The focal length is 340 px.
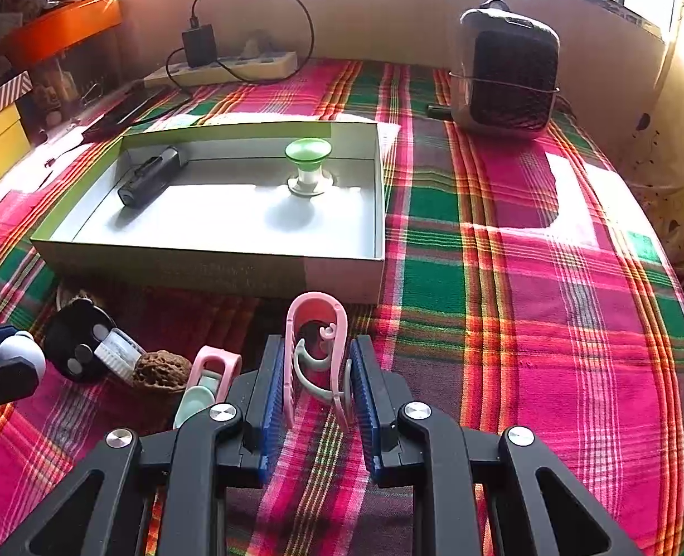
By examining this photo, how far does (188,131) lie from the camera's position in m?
0.263

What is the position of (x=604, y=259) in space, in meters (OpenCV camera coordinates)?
(0.206, -0.011, 0.211)

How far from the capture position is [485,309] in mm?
185

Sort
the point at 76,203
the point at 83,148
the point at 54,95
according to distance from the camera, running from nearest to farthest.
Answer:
the point at 76,203 < the point at 83,148 < the point at 54,95

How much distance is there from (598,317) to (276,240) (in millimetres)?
221

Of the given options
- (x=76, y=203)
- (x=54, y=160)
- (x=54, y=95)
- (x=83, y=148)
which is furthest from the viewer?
(x=54, y=95)

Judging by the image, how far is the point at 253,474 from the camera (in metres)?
0.067

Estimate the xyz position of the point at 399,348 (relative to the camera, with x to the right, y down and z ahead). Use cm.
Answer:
(2.9, 3.6, 17.1)

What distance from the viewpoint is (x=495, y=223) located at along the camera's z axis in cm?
23.2

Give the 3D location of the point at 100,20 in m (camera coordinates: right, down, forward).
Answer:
(-0.425, -0.460, 0.365)

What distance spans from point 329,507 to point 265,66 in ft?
1.659

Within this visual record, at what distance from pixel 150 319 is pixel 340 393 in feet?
0.425

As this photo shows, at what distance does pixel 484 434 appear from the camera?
77mm

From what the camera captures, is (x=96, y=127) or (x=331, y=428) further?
(x=96, y=127)

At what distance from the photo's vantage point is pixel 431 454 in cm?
6.7

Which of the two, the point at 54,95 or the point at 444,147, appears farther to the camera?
the point at 54,95

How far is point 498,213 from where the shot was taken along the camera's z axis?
0.239 m

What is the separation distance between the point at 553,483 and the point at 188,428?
0.282 ft

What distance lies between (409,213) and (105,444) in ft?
0.730

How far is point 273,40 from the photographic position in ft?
1.594

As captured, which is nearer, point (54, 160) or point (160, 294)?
point (160, 294)

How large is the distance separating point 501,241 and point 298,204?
14.6cm

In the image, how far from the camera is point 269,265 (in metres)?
0.167
